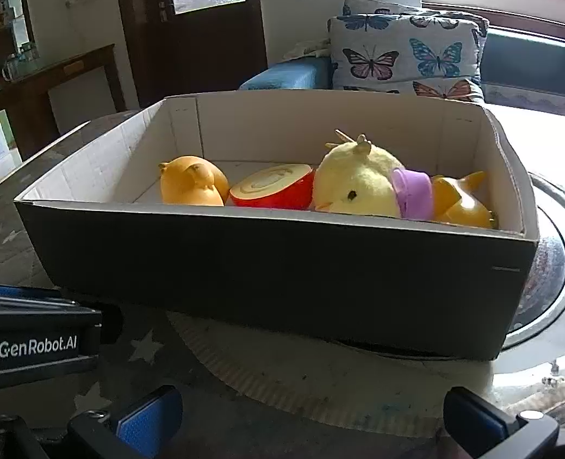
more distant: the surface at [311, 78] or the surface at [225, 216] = The surface at [311, 78]
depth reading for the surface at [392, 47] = 1439 mm
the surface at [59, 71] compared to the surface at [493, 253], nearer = The surface at [493, 253]
